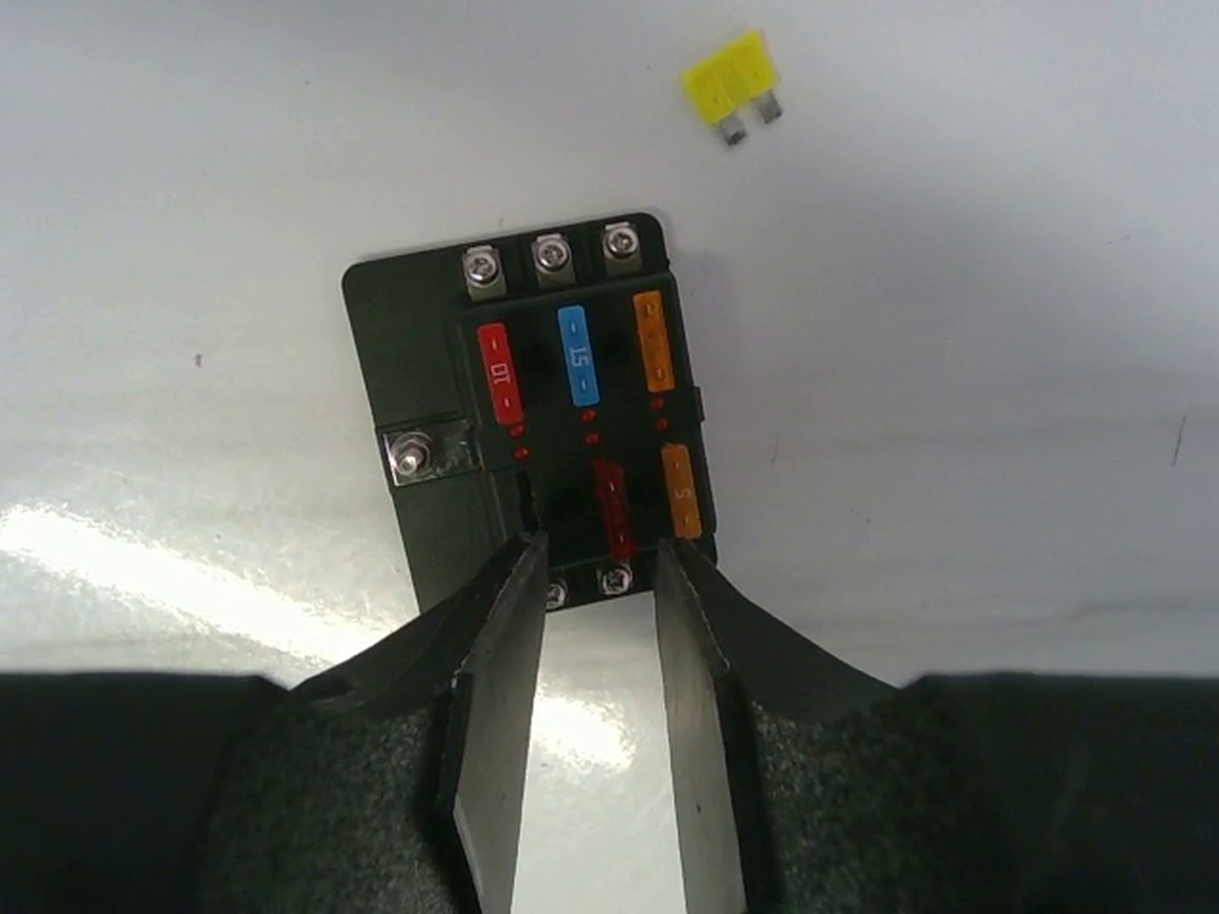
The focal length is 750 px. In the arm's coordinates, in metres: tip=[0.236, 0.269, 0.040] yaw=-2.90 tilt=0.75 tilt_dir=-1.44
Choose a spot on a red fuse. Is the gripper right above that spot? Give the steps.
Red fuse: at (492, 334)
Spot straight below the gripper: (583, 541)
Offset right in the image ≈ -0.017 m
Offset up in the image ≈ 0.042 m
Image right, in the arm's axes = (cos(yaw), sin(yaw)) = (cos(-2.90), sin(-2.90)) = (-0.971, -0.239)
Image up, in the arm's axes = (-sin(yaw), cos(yaw)) = (0.239, -0.971)
Move = offset right × image right + offset up × image up = -0.017 × (-0.971, -0.239) + 0.042 × (0.239, -0.971) = (0.027, -0.037) m
New position = tip + move = (0.236, 0.269) + (0.027, -0.037) = (0.263, 0.232) m
Distance to move = √(0.027² + (-0.037)²) = 0.046 m
Lined up (within 0.02 m)? 0.046 ≥ 0.02, so no
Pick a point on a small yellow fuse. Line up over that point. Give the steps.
Small yellow fuse: at (738, 77)
Spot straight below the gripper: (583, 541)
Offset right in the image ≈ 0.036 m
Offset up in the image ≈ 0.100 m
Image right, in the arm's axes = (cos(yaw), sin(yaw)) = (cos(-2.90), sin(-2.90)) = (-0.971, -0.239)
Image up, in the arm's axes = (-sin(yaw), cos(yaw)) = (0.239, -0.971)
Move = offset right × image right + offset up × image up = 0.036 × (-0.971, -0.239) + 0.100 × (0.239, -0.971) = (-0.011, -0.106) m
New position = tip + move = (0.236, 0.269) + (-0.011, -0.106) = (0.225, 0.163) m
Distance to move = √((-0.011)² + (-0.106)²) = 0.107 m
Lined up before moving (within 0.02 m)? 0.107 ≥ 0.02, so no
